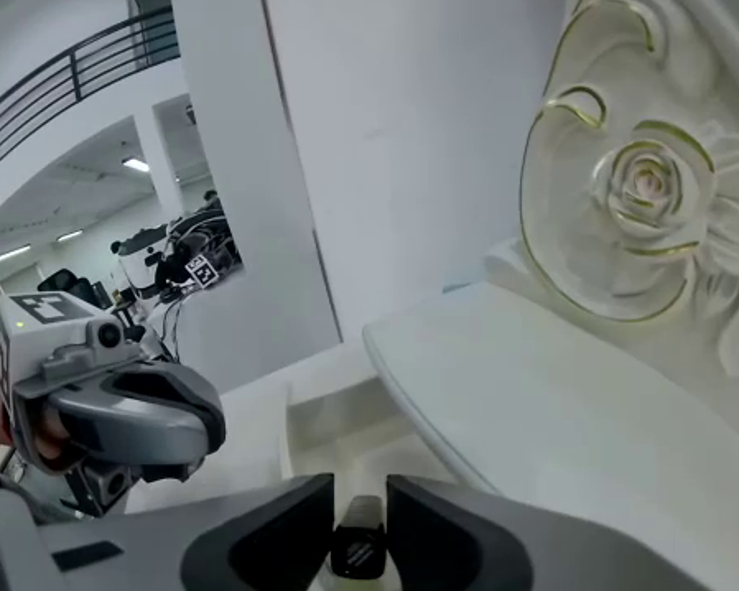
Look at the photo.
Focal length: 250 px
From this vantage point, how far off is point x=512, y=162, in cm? 19.5
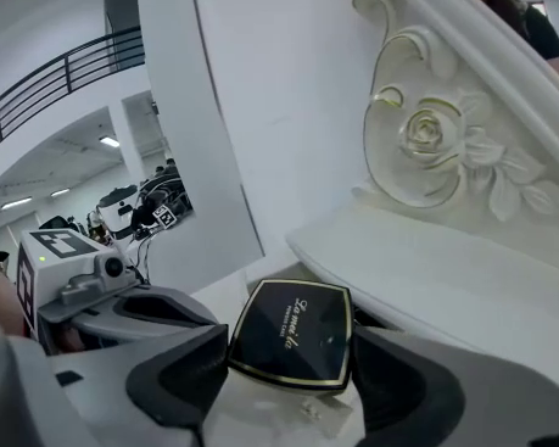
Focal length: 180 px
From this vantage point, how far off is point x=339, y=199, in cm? 34.2
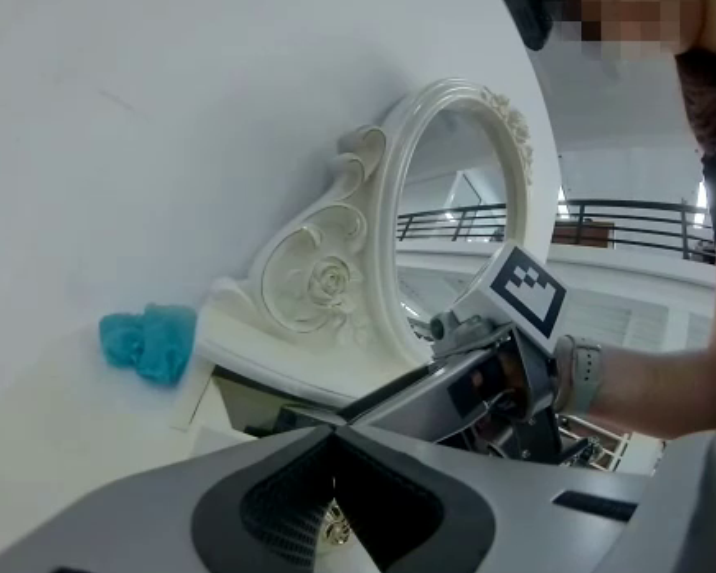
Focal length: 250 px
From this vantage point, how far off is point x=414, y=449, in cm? 7.9
